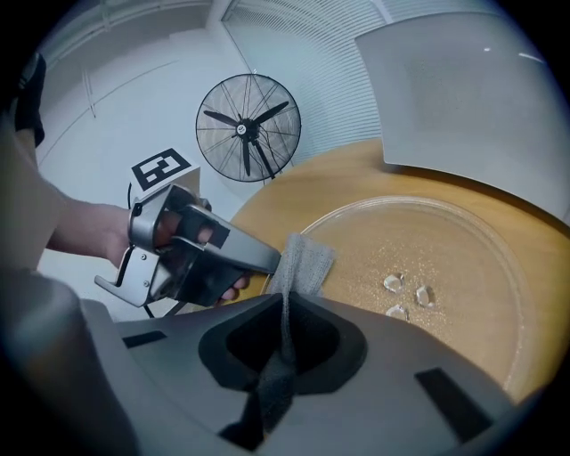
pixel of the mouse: No mouse in this image.
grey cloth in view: 1.
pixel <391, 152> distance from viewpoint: 193 millimetres.
